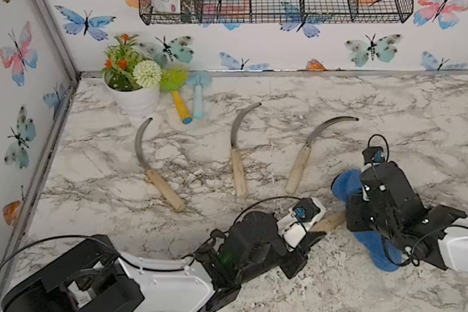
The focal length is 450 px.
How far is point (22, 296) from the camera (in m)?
0.47
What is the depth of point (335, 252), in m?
0.92
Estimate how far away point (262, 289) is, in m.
0.87
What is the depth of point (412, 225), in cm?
66.4
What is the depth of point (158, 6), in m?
0.97
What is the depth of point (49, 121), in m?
1.18
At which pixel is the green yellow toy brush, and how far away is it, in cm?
(173, 81), 119.7 cm
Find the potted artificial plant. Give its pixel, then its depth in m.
(132, 78), 1.025 m
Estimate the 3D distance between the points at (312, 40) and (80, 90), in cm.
62.8
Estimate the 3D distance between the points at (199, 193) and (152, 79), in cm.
27.5
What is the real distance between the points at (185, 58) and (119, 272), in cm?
80.9
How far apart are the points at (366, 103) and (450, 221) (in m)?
0.57
